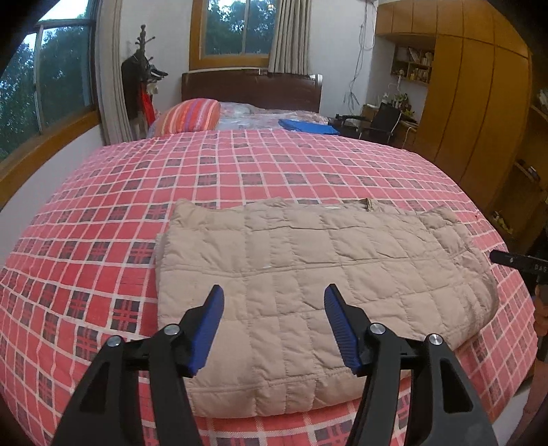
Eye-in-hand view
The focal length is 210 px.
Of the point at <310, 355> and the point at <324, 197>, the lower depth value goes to the point at <310, 355>.
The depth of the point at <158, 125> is 113 cm.
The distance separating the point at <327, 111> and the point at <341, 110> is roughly 21 cm.
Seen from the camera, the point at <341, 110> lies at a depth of 247 cm.
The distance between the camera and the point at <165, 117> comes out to 115 cm.
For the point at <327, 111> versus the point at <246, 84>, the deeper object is the point at <327, 111>.
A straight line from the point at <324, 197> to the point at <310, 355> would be 29 cm long.
